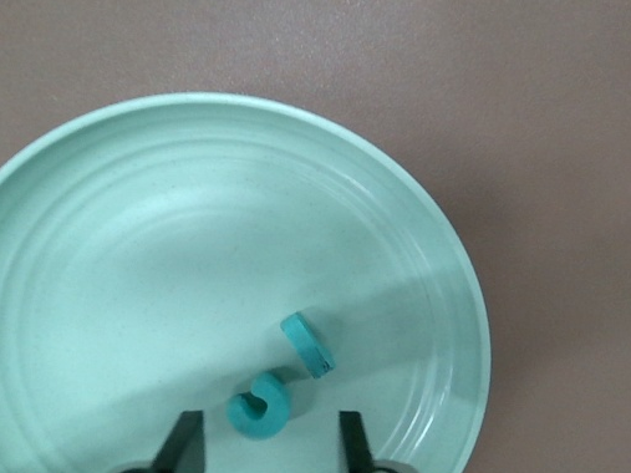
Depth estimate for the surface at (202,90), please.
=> About 6.9 inches.
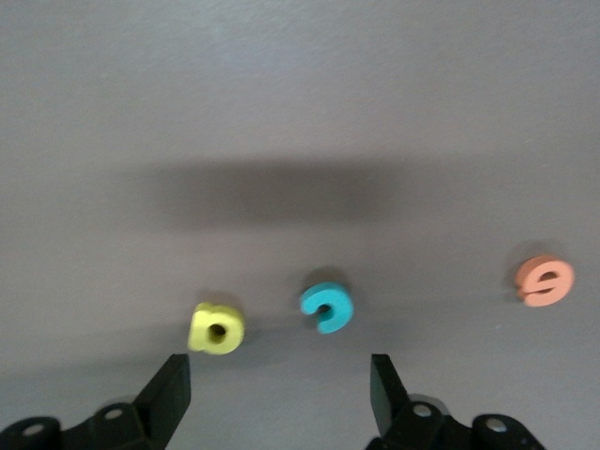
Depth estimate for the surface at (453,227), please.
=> About 7.0 inches.
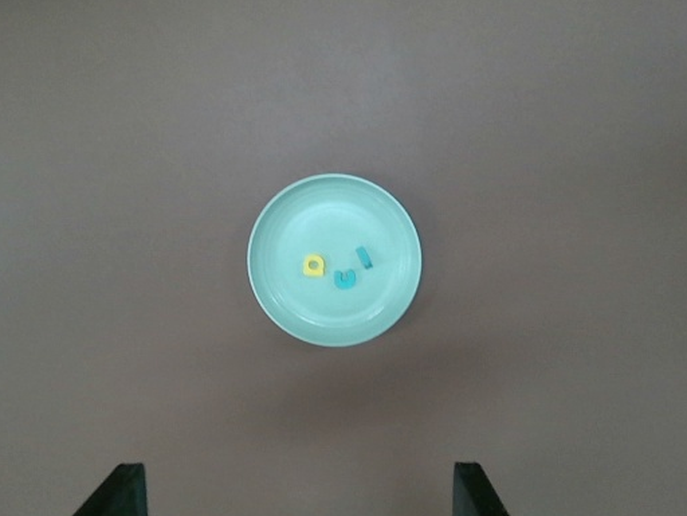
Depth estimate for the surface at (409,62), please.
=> About 23.1 inches.
